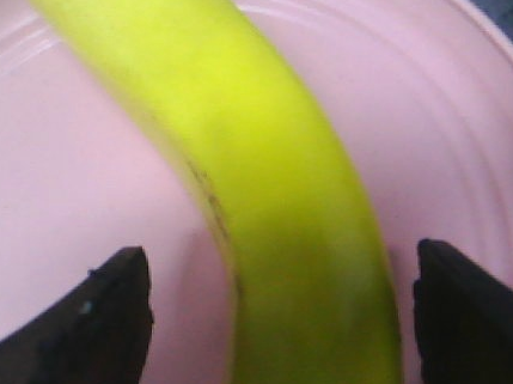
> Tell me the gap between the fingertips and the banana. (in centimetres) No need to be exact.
5cm
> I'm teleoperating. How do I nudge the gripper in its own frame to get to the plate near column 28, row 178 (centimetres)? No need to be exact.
Left: 7cm, up: 1cm, forward: 5cm
